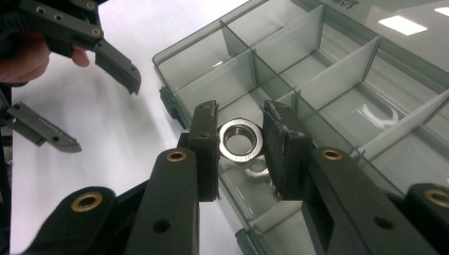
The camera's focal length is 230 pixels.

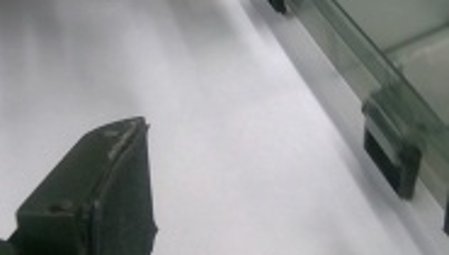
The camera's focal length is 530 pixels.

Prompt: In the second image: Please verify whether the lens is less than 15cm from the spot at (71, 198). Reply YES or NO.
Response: YES

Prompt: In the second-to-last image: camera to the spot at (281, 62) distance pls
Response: Approximately 18.9cm

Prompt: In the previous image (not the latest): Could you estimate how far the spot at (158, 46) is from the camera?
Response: Approximately 26.0cm

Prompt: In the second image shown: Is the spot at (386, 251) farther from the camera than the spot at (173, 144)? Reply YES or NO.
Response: NO

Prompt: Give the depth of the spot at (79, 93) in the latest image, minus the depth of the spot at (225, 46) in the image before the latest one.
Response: 5.3cm

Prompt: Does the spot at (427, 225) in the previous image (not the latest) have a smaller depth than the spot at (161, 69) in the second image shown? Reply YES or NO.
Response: YES

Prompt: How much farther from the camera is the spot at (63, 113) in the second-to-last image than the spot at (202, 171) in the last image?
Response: 3.7cm

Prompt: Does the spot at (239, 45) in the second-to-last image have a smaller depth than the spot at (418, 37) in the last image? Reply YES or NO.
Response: YES

